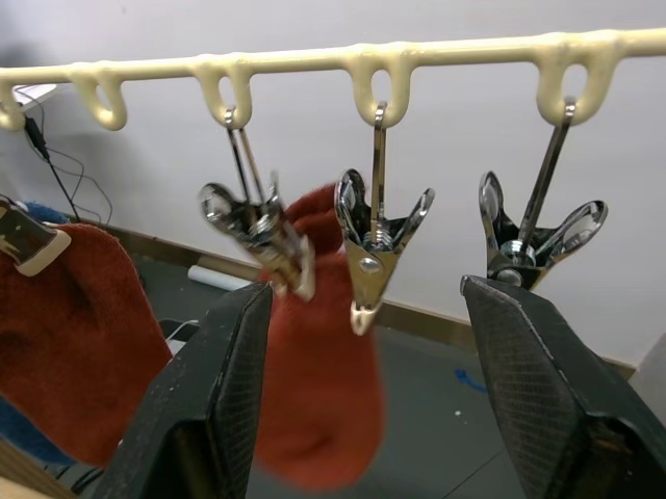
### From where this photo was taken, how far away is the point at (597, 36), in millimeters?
The camera is 116mm from the point at (597, 36).

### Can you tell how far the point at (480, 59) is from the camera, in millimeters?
It's about 129mm away.

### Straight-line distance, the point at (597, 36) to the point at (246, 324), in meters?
Just about 0.126m.

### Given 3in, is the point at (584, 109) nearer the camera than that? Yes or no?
no

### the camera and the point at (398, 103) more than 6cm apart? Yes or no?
yes

